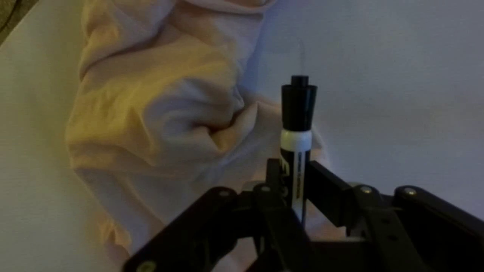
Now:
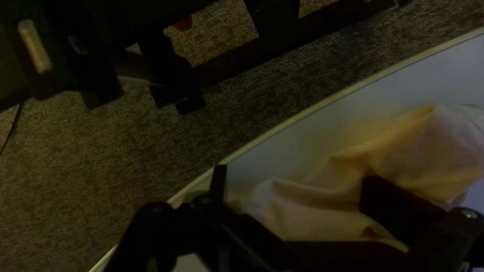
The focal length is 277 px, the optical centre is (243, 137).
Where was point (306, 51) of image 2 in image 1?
out of view
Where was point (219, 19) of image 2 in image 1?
out of view
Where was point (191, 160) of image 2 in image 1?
hidden
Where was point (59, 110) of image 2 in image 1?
out of view
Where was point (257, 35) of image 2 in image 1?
out of view
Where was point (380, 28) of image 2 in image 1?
out of view
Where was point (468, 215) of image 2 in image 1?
on the gripper
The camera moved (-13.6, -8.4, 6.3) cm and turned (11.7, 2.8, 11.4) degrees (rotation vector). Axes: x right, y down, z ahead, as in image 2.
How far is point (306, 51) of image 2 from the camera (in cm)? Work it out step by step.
In image 1: out of view, so can't triangulate
Depth ≈ 83.2 cm
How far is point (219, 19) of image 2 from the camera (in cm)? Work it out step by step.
In image 1: out of view, so can't triangulate
Depth ≈ 86.9 cm
